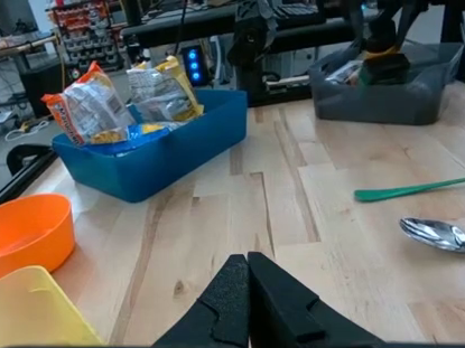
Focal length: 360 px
[request] Before approaching the shallow yellow plastic tray near <19, 313>, how far must I move horizontally and vertically to be lined up?
[reply] 14.8 cm to the left and 10.7 cm down
[request] Looking down the gripper's axis, how far ahead of the tips is the shallow yellow plastic tray near <19, 313>?
[reply] 12.1 cm
